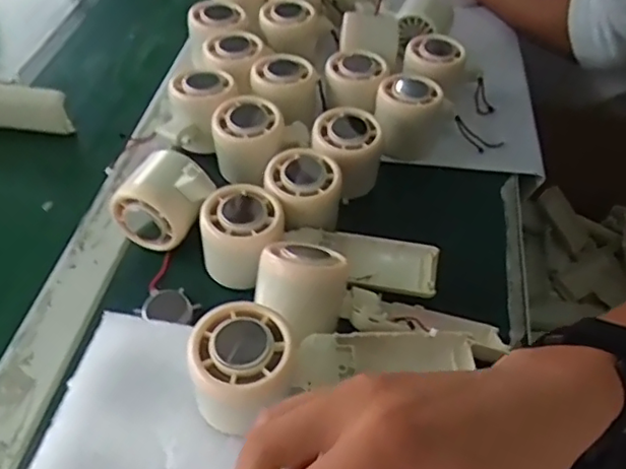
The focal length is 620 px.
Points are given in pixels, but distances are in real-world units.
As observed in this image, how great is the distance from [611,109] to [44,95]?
63.4 centimetres

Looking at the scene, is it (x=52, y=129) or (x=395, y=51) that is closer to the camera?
(x=52, y=129)

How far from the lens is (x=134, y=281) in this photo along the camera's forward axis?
0.450m

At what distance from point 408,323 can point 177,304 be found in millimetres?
158

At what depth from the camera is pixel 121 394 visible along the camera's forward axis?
36.1 cm

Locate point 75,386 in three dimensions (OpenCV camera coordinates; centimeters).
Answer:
(-13.6, 8.7, 36.2)

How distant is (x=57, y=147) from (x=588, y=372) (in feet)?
1.562

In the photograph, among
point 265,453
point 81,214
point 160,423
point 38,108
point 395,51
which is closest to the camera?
point 265,453

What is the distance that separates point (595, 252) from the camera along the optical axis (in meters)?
0.823

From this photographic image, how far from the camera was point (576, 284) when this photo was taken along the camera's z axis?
0.797 metres

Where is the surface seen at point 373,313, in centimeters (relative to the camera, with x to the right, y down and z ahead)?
(3.7, 4.8, 38.2)

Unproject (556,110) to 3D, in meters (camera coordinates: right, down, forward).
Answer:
(0.281, -0.144, 0.710)

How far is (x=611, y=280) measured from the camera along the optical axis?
2.573 feet

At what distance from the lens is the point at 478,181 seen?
53.5 centimetres

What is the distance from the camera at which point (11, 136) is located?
0.574 m

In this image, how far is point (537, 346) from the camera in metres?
0.308

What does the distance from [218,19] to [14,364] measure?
362 mm

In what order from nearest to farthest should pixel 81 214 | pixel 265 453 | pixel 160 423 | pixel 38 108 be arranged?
pixel 265 453 < pixel 160 423 < pixel 81 214 < pixel 38 108

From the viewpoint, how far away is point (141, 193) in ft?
1.417

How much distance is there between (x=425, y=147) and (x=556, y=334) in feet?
0.871

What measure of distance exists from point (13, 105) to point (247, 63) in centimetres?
20.4

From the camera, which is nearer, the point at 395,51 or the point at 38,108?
the point at 38,108
